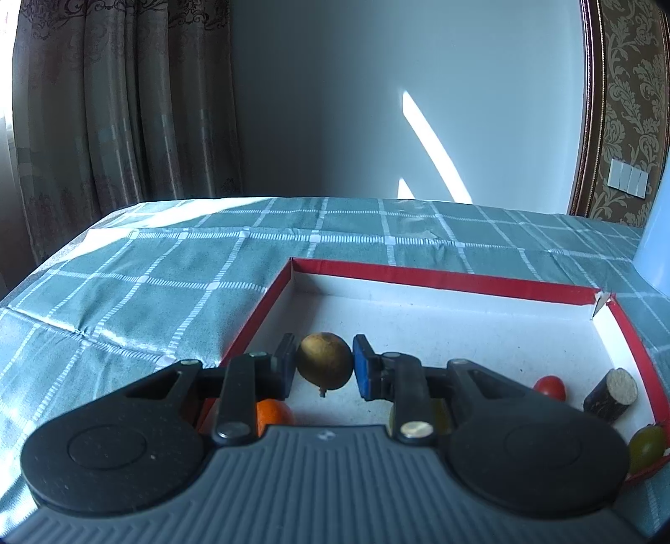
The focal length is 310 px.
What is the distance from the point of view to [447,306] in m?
0.255

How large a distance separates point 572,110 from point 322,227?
89.6cm

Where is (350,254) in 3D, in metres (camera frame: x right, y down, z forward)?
(0.027, -0.012, 0.345)

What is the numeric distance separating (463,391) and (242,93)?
121.7cm

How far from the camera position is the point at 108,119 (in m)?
0.563

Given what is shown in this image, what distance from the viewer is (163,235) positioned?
1.287ft

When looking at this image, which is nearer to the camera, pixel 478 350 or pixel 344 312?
pixel 478 350

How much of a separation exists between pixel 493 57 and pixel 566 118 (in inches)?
11.59

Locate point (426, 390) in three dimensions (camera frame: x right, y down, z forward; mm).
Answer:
(27, 34, 76)

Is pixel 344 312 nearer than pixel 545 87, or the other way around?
pixel 344 312

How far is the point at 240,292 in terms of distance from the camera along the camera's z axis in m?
0.283

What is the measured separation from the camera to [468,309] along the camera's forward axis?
25.1 centimetres

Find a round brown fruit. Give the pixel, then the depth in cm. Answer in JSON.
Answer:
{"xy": [325, 362], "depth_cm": 12.9}

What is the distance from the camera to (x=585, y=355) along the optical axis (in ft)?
0.626

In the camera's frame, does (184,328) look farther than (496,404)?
Yes

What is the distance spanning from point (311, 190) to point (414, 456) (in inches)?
44.57

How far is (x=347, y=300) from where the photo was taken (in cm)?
27.1

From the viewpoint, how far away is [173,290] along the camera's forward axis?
0.289m
